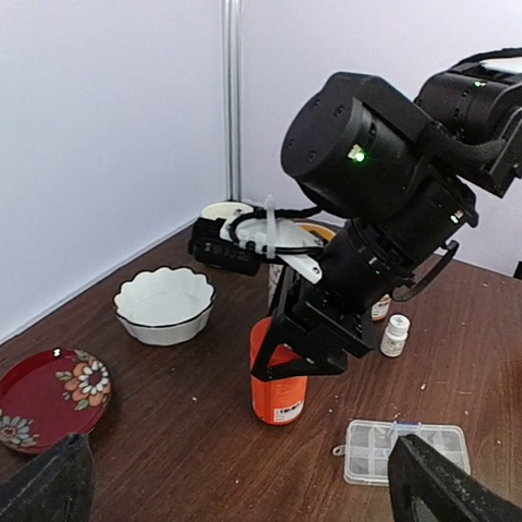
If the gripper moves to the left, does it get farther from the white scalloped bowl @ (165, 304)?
no
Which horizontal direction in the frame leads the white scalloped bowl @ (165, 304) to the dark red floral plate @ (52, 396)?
left
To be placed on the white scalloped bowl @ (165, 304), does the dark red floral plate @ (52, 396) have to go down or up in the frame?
up
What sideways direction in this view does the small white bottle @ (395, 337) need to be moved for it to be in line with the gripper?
left
